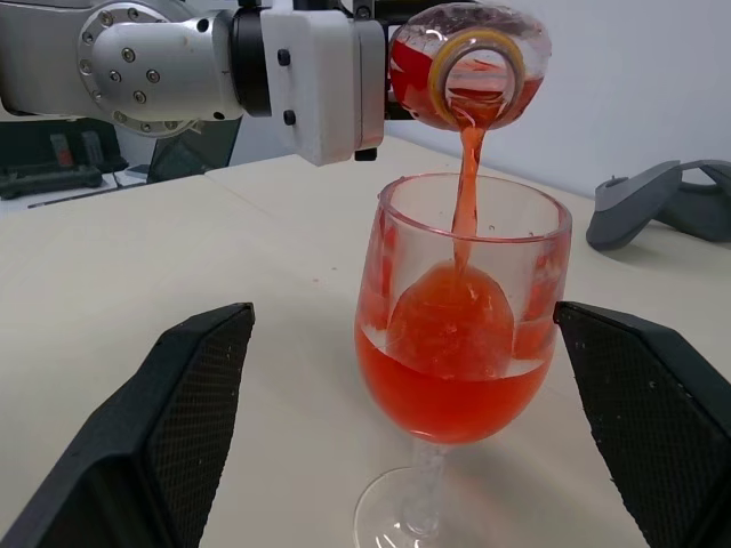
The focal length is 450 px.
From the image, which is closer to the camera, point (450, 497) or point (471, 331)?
point (471, 331)

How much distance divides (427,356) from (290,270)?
1.001 ft

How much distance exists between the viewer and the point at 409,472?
25.1cm

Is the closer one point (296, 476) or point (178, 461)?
point (178, 461)

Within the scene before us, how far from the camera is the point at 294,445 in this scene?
0.263 meters

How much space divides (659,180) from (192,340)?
51.6cm

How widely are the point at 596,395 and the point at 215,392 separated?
71mm

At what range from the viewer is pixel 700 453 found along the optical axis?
0.196ft

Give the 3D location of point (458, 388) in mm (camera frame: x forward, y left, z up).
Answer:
(145, -32, -37)

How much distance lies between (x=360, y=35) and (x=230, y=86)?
0.072 m

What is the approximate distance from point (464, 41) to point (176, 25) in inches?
4.94

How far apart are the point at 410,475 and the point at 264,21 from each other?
23.0cm

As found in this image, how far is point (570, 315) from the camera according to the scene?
0.322 ft

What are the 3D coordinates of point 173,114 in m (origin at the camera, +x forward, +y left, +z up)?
(0.207, 0.086, 0.073)

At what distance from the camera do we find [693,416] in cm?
6.1

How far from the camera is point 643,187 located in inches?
18.09

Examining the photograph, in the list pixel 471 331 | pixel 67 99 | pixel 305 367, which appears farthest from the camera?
pixel 305 367

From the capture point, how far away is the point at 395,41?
0.522ft

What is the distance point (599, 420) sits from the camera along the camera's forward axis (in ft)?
0.281

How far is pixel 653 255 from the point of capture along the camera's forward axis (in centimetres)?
48.9

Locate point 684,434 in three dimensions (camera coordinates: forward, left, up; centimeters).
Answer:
(6.3, -4.6, -2.3)

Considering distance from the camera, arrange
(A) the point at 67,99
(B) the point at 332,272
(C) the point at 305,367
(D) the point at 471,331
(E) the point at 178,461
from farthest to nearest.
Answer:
(B) the point at 332,272, (C) the point at 305,367, (A) the point at 67,99, (D) the point at 471,331, (E) the point at 178,461
